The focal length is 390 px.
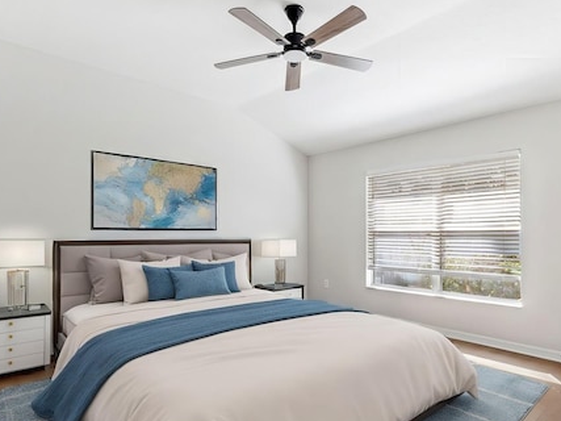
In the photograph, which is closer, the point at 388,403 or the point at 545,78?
the point at 388,403

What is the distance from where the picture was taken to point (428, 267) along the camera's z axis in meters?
4.45

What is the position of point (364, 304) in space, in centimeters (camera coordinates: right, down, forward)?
(113, 127, 506)

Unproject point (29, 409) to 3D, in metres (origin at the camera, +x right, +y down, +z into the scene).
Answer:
(-1.62, 1.30, 2.49)

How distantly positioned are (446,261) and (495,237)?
0.61m

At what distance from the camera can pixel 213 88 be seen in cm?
440

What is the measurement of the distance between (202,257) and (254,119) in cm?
202

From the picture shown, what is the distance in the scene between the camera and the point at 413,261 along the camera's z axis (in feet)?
15.2

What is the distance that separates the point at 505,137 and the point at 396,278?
6.75 ft

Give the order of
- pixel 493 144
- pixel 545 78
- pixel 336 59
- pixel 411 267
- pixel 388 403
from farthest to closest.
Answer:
pixel 411 267 → pixel 493 144 → pixel 545 78 → pixel 336 59 → pixel 388 403

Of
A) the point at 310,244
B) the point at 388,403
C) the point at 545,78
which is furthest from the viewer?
the point at 310,244

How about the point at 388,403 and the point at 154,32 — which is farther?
the point at 154,32

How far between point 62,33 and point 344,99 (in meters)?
2.67

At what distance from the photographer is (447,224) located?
4287 millimetres

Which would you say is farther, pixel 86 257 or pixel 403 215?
pixel 403 215

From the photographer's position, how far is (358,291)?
5150mm

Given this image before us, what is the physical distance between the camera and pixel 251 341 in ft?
7.09

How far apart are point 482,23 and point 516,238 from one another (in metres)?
2.06

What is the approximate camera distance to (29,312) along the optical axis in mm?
3186

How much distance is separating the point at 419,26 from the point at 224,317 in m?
2.64

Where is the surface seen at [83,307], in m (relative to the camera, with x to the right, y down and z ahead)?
(-1.72, 0.85, 3.40)

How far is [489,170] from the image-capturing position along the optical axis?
396 centimetres

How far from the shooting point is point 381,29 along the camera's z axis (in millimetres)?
3106
